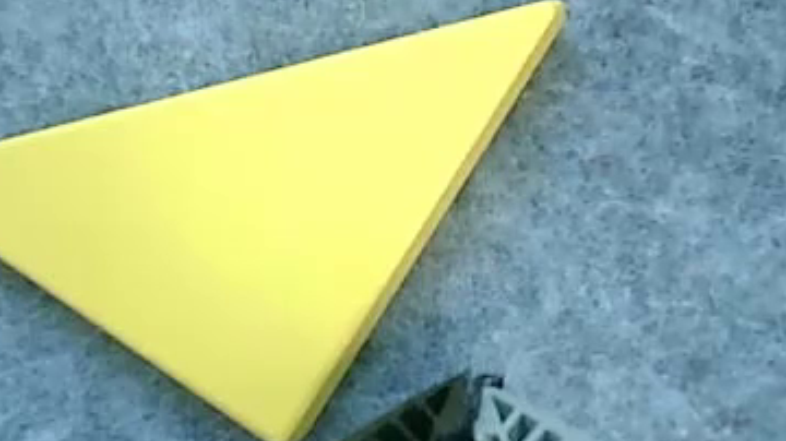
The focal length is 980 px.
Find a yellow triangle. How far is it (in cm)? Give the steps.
Location: (249, 223)
Edges: (224, 84), (312, 422)
Apparent size = √((312 - 224)² + (422 - 84)²) = 349 px
Real size ≈ 4.5 cm
Depth = focal length · real size / apparent size = 980 · 4.5 / 349 = 12.6 cm
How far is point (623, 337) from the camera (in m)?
0.127
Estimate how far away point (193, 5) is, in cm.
13.6
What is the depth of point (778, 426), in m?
0.125
